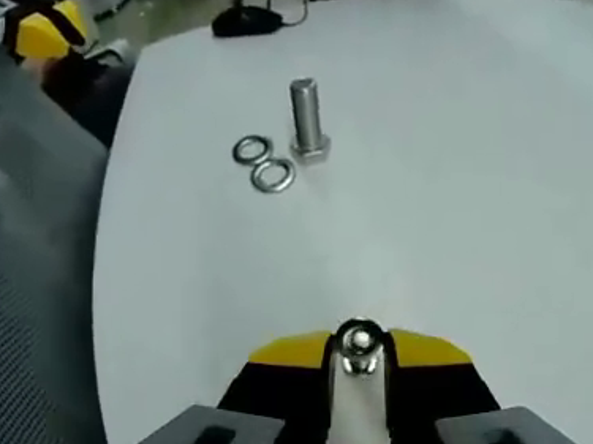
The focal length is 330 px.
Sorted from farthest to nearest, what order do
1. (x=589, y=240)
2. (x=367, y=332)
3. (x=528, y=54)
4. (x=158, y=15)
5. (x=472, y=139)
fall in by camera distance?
(x=158, y=15)
(x=528, y=54)
(x=472, y=139)
(x=589, y=240)
(x=367, y=332)

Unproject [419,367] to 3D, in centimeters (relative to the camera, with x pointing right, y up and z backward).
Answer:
(3.3, -4.2, -8.4)

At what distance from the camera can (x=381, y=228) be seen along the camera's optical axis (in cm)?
22.3

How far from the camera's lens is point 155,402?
174 millimetres

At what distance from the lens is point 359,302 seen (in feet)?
0.643

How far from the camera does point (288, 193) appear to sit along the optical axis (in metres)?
0.251

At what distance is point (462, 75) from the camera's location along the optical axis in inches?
12.50

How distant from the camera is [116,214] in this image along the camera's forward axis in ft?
0.865

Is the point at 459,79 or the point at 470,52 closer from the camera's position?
the point at 459,79

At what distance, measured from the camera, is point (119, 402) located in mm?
174

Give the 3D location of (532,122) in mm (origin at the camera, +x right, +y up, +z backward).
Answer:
(233, 96, -263)

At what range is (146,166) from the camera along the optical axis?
291 mm

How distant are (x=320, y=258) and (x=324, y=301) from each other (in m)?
0.030

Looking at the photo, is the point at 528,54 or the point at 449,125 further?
the point at 528,54

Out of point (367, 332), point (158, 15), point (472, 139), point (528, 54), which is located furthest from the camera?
point (158, 15)

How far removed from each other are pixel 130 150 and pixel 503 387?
0.370m

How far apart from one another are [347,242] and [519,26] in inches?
20.18

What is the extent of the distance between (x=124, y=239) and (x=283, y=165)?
14.6 centimetres

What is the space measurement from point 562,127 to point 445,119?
0.450 feet

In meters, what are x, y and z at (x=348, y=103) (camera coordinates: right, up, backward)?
(0.049, 0.114, -0.305)

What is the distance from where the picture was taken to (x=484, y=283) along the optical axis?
7.38 inches

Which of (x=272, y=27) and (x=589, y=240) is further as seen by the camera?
(x=272, y=27)

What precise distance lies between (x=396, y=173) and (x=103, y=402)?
27.5 centimetres
